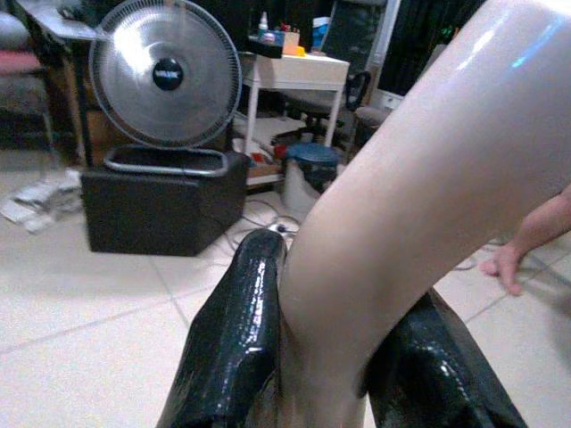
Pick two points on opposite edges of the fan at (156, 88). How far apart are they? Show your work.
Physical size ≈ 40.1 cm
Edges: (94, 88), (240, 88)
Size in the image = 240 - 94 = 146 px
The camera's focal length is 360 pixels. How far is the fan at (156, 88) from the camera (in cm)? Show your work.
Depth = focal length × physical size / size in the image = 360 × 40.1 / 146 = 98.9 cm
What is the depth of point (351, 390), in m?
0.069
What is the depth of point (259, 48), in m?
1.222
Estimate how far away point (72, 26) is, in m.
1.185
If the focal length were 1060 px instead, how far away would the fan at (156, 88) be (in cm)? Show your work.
Depth = focal length × physical size / size in the image = 1060 × 40.1 / 146 = 291.1 cm
